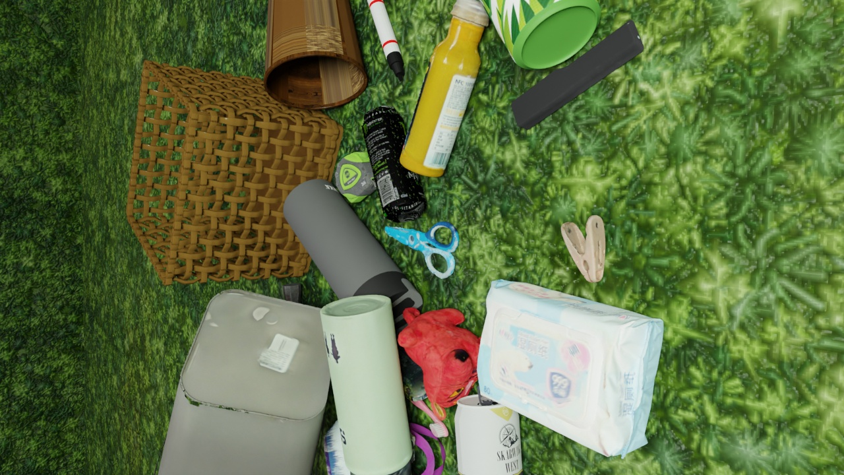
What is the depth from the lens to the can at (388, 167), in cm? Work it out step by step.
Edge pixels: (376, 107), (409, 220)
True span parallel to the image plane ≈ 14.1 cm
Apparent span = √((409 − 376)² + (220 − 107)²) = 118 px
Focal length ≈ 610 px
Distance from the camera = focal length × true span / apparent span = 610 × 14.1 / 118 = 72.9 cm
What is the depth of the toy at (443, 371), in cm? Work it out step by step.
Edge pixels: (406, 308), (455, 404)
True span parallel to the image plane ≈ 11.8 cm
Apparent span = √((455 − 406)² + (404 − 308)²) = 108 px
Distance from the camera = focal length × true span / apparent span = 610 × 11.8 / 108 = 66.6 cm
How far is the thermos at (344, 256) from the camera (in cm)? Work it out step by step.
Edge pixels: (293, 188), (403, 327)
True span parallel to the image plane ≈ 22.7 cm
Apparent span = √((403 − 293)² + (327 − 188)²) = 177 px
Distance from the camera = focal length × true span / apparent span = 610 × 22.7 / 177 = 78.2 cm
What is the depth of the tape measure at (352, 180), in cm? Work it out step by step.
Edge pixels: (354, 152), (354, 203)
True span parallel to the image plane ≈ 6.8 cm
Apparent span = 203 − 152 = 51 px
Distance from the camera = focal length × true span / apparent span = 610 × 6.8 / 51 = 81.3 cm
